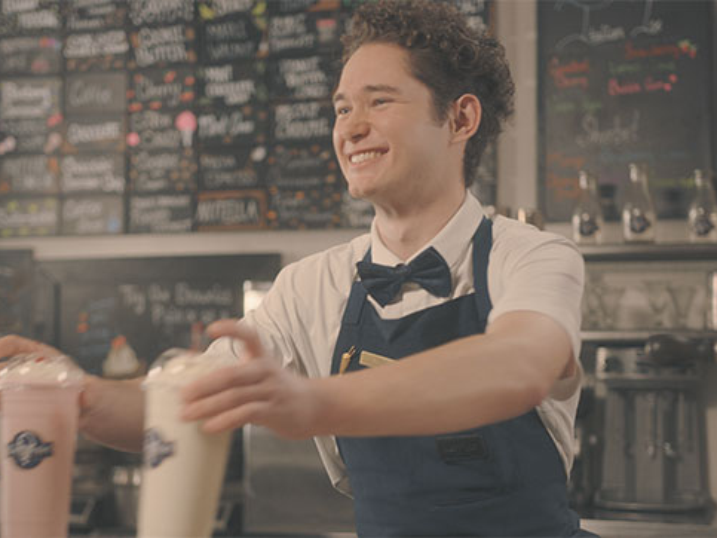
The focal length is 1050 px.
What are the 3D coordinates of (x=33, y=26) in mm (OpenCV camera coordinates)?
(-1329, -993, 4242)

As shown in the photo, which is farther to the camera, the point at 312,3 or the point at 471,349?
the point at 312,3

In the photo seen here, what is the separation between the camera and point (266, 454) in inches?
133

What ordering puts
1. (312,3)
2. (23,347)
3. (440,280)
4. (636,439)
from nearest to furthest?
(23,347)
(440,280)
(636,439)
(312,3)

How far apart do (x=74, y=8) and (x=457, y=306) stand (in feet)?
10.0

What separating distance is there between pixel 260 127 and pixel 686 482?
1.98 meters

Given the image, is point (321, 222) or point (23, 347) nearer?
point (23, 347)

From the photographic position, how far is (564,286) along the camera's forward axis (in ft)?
4.53

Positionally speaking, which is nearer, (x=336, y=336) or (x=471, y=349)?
(x=471, y=349)

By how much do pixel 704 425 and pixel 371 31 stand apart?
2376 mm

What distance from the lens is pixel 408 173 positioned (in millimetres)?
1652

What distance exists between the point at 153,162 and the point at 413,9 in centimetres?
253

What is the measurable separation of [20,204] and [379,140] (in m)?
2.93

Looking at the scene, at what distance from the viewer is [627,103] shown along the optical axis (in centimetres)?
375

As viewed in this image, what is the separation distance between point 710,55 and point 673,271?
793mm

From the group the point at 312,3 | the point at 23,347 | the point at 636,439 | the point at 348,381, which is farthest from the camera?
the point at 312,3

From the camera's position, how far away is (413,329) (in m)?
1.71

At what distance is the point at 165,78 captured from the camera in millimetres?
4126

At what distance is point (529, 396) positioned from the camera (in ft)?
3.81

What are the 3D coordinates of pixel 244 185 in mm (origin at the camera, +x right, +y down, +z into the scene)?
(-440, -323, 4033)

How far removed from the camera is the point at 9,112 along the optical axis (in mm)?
4229

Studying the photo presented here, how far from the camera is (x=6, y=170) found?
4209 mm

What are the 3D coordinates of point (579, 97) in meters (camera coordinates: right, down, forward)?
(0.78, -0.61, 3.79)
